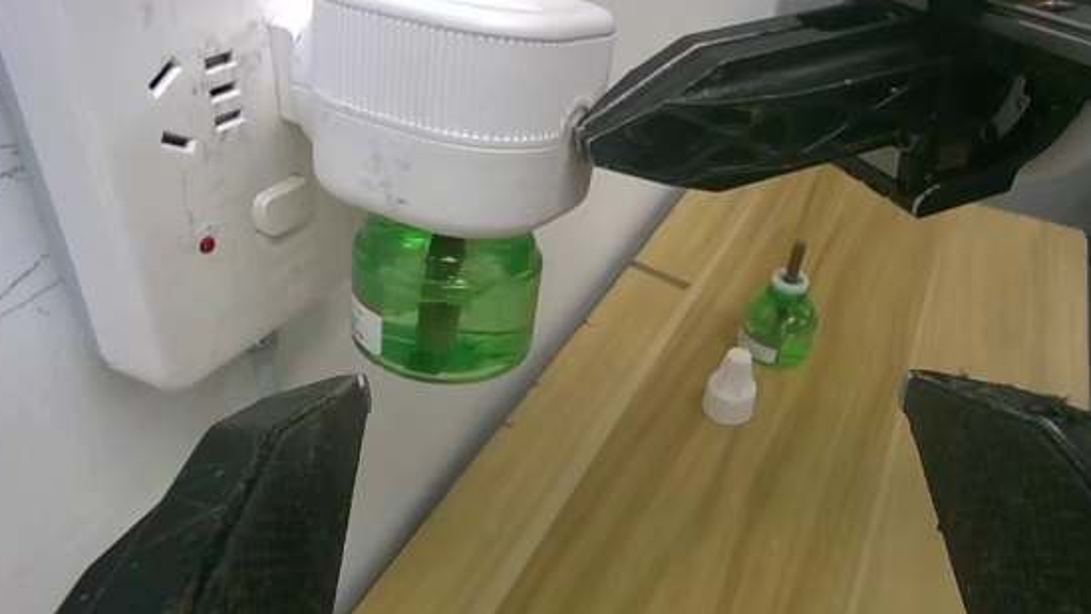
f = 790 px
Q: If the robot picked up the white printed label @ column 368, row 324, would it need to carry it left or right to reach the small white cap @ column 730, row 388? Format: JSON
A: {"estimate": "right"}
Q: Quick one: the small white cap @ column 730, row 388 narrower than 1.4cm? Format: JSON
A: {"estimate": false}
Q: If the robot picked up the translucent green liquid bottle @ column 444, row 305, which horizontal direction would it need to carry it to reach the small white cap @ column 730, row 388? Format: JSON
A: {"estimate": "right"}
Q: versus the white printed label @ column 368, row 324, is the small white cap @ column 730, row 388 farther or closer in camera depth? Format: JSON
A: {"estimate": "farther"}
Q: To get the small white cap @ column 730, row 388 over to the translucent green liquid bottle @ column 444, row 305, would it have to move closer to the camera or farther from the camera? Format: JSON
A: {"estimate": "closer"}
